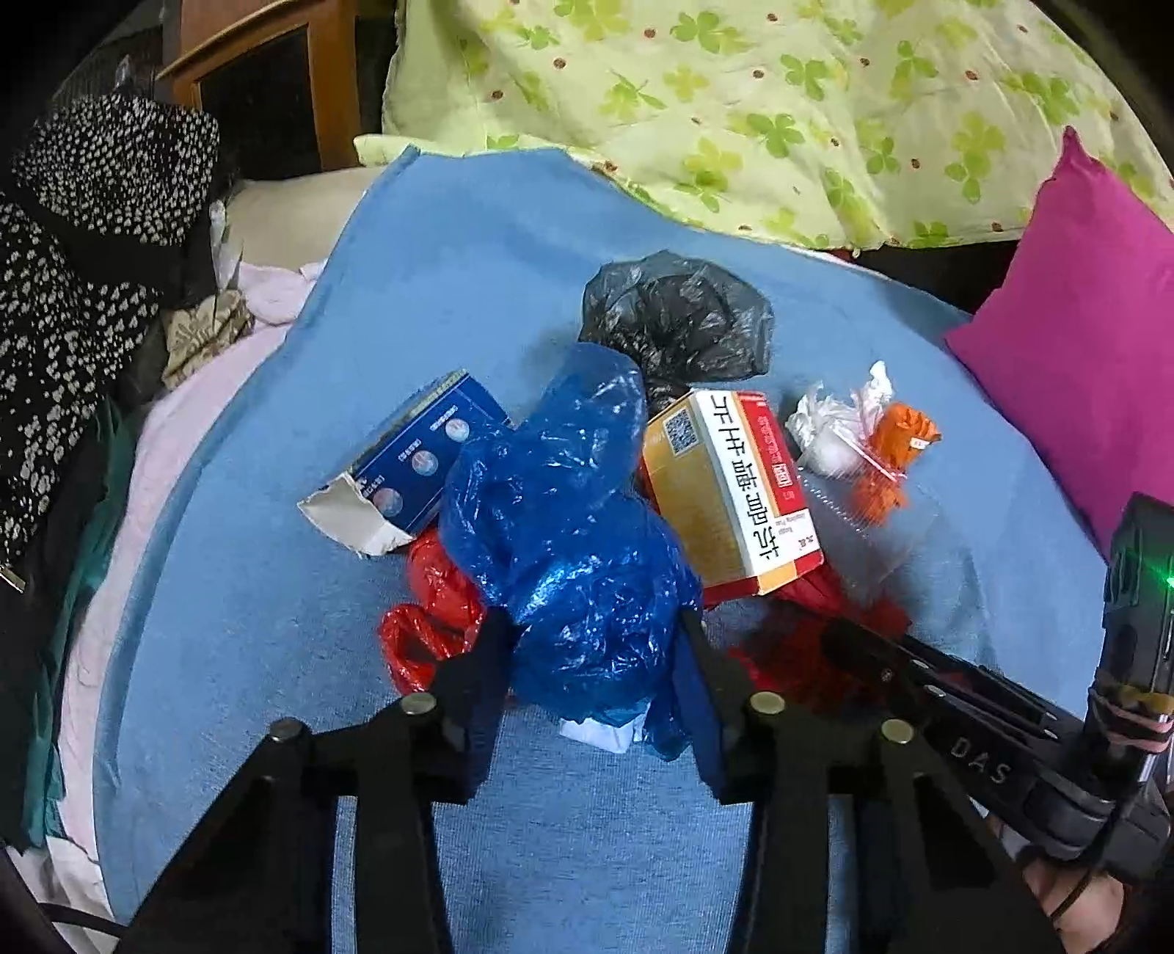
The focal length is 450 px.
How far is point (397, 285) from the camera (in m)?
0.341
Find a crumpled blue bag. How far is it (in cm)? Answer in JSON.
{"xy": [565, 514], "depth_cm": 12.6}
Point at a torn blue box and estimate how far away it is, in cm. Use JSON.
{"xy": [411, 459], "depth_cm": 17.4}
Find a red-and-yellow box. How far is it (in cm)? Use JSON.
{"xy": [730, 488], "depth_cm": 15.8}
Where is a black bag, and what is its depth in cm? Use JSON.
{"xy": [679, 315], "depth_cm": 20.1}
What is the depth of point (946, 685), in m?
0.099
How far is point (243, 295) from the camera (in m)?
0.355
